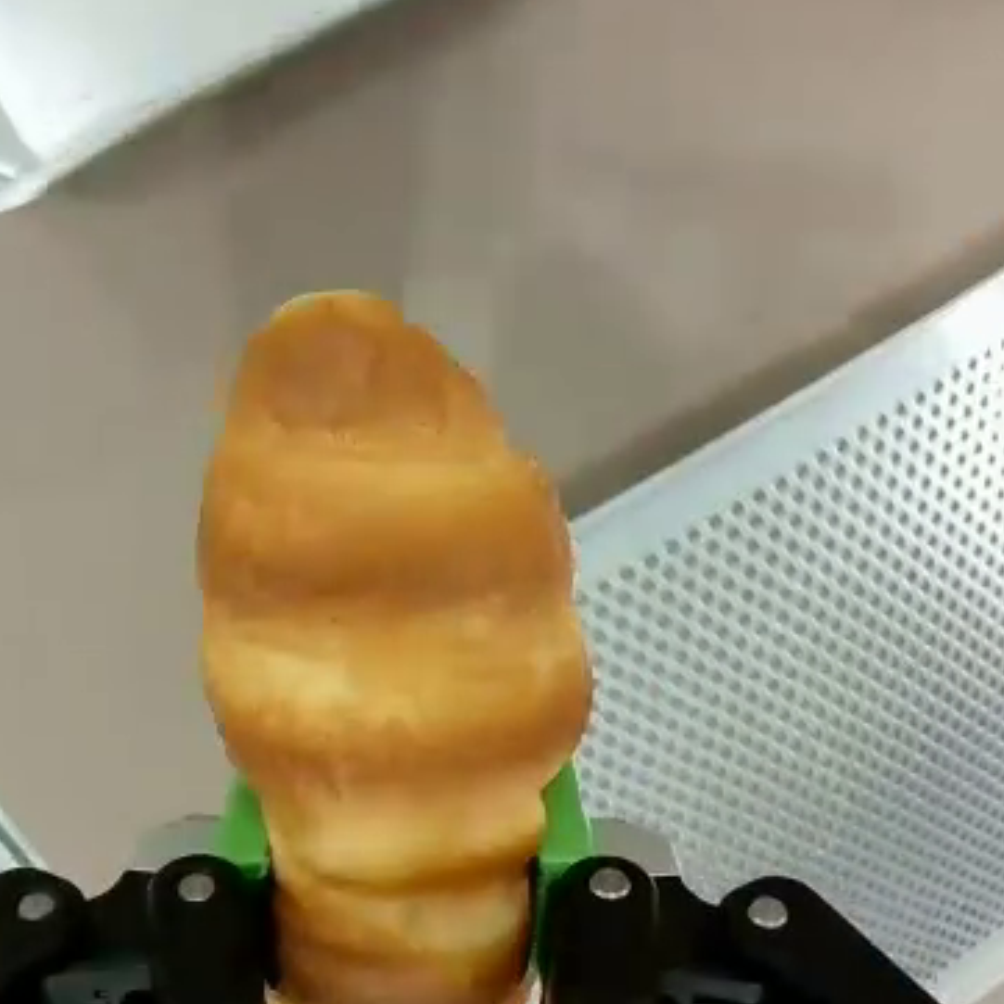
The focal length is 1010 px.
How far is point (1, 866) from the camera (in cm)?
45.1
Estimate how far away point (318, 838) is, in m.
0.103
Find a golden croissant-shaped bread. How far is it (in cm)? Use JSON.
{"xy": [393, 635], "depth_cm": 10.3}
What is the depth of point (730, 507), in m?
0.299
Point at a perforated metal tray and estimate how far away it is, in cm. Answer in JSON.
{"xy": [863, 699], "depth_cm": 32.4}
